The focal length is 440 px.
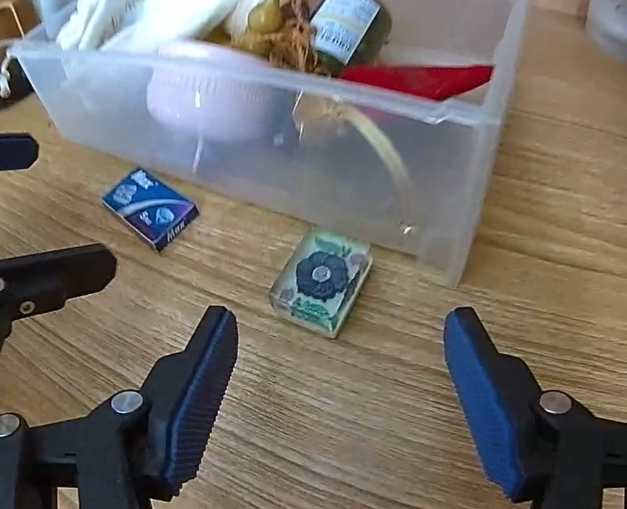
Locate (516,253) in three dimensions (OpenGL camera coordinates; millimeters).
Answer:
(81, -1, -161)

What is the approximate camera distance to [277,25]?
185 mm

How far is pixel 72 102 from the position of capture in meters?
0.195

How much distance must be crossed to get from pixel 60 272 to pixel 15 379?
0.074 m

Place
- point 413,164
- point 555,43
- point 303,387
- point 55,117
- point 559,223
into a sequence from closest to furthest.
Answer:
point 413,164 → point 303,387 → point 559,223 → point 55,117 → point 555,43

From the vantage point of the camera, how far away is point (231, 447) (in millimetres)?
133

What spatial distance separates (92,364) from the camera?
0.155 metres

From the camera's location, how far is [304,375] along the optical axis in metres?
0.145

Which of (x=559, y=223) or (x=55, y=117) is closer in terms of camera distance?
(x=559, y=223)

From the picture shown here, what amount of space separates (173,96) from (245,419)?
0.118 metres

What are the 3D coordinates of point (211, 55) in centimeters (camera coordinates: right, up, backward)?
(-4.2, 7.9, -15.9)

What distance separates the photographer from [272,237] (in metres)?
0.182

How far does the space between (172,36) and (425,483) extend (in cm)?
22.5

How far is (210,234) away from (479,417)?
13.6 cm

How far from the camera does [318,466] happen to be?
0.415 feet

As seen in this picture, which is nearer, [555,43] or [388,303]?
[388,303]

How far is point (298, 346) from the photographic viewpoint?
0.500 feet

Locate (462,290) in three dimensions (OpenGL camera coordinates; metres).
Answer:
(0.055, -0.014, -0.156)

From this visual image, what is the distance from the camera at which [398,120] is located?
10.8cm

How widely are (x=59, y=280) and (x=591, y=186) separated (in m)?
0.222

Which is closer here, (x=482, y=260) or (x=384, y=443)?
(x=384, y=443)

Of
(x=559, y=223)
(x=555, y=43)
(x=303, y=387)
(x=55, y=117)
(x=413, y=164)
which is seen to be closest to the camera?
(x=413, y=164)

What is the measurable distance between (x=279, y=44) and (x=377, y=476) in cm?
18.2
